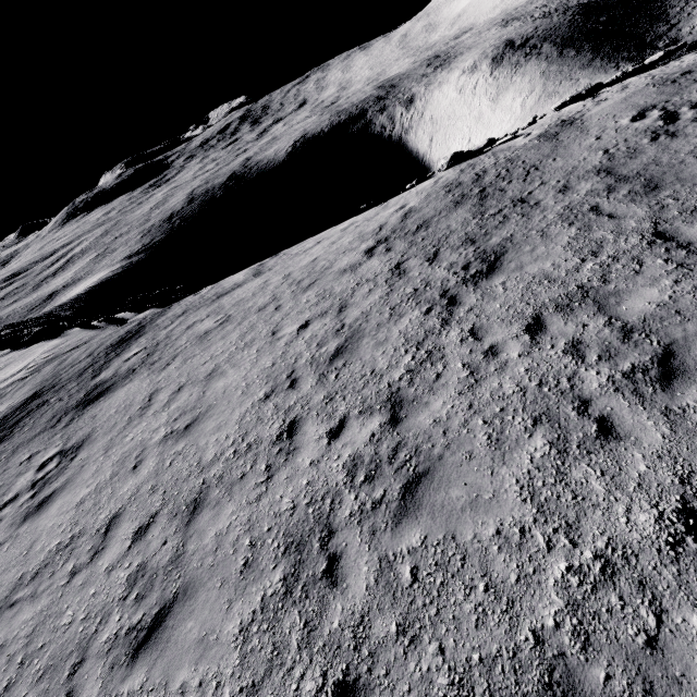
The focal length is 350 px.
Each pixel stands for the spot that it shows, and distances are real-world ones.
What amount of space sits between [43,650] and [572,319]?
1031cm

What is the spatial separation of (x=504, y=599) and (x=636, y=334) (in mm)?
4422

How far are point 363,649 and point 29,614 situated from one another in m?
6.32

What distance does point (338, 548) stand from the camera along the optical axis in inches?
192

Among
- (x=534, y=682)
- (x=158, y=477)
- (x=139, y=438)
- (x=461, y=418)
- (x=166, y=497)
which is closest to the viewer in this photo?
(x=534, y=682)

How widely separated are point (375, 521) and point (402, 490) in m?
0.58

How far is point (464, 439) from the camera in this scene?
533 centimetres

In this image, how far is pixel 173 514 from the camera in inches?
257

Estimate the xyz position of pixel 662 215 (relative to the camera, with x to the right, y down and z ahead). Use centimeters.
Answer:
(658, -279, 730)

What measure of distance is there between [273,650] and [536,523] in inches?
139

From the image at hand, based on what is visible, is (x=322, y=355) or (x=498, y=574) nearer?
(x=498, y=574)

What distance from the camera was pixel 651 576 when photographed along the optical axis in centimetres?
345

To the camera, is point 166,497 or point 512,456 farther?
point 166,497

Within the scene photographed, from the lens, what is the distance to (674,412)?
4449mm

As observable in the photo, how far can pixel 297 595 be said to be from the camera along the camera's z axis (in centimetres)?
462

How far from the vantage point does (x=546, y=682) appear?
321 centimetres

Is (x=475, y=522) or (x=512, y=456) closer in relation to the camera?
(x=475, y=522)

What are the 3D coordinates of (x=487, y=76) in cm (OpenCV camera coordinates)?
(2612, -5112, 6556)

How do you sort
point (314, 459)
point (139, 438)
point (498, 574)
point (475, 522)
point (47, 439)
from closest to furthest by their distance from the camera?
point (498, 574) → point (475, 522) → point (314, 459) → point (139, 438) → point (47, 439)

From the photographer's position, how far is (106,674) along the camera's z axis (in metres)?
4.85

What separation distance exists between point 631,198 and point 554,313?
14.2ft

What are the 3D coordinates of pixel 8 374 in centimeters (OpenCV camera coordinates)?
(-1862, 140, 1906)

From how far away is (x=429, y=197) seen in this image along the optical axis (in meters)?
13.4
